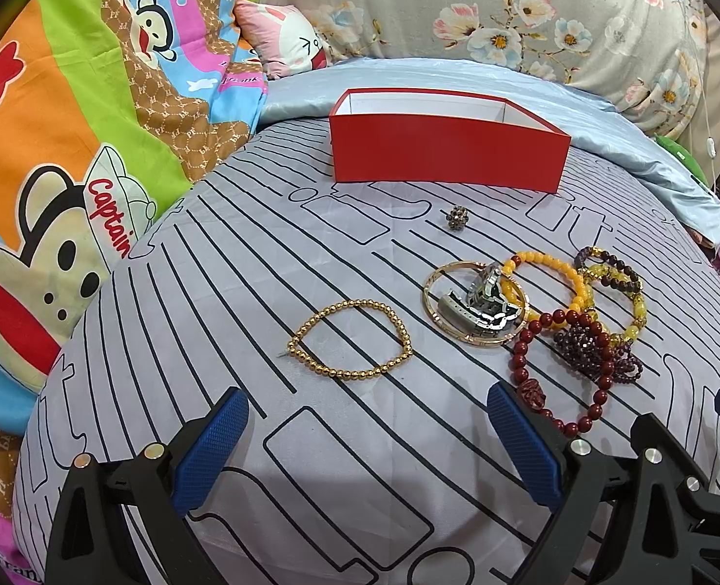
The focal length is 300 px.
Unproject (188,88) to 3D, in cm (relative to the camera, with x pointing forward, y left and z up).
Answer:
(37.6, 30.5, 36.4)

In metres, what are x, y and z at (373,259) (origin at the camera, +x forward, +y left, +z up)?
(0.189, -0.009, 0.021)

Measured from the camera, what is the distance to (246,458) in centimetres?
10.9

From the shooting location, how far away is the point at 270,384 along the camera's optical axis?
0.439 feet

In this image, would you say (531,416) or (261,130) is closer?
(531,416)

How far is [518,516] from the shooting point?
8.2 cm

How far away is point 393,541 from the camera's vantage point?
0.08 metres

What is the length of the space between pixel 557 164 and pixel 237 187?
31.9cm

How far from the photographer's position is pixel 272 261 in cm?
19.3

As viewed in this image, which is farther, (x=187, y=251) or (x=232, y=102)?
(x=232, y=102)

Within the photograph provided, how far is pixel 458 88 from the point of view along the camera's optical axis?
1.674 feet

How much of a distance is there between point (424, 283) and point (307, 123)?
387 mm

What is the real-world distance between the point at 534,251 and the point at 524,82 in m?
0.99

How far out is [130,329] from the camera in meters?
0.16

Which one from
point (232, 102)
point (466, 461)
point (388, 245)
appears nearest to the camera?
point (466, 461)

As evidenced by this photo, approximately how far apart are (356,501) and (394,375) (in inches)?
2.37

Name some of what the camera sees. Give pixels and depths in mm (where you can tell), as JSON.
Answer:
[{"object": "silver watch", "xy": [476, 303], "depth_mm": 153}, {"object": "gold bead bracelet", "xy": [349, 339]}, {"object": "small ring", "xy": [456, 218]}, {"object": "open red box", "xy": [446, 147], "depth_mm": 231}, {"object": "dark red bead bracelet", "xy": [559, 367]}, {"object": "cartoon blanket", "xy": [73, 152]}]

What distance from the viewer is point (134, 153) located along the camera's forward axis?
22.5 cm
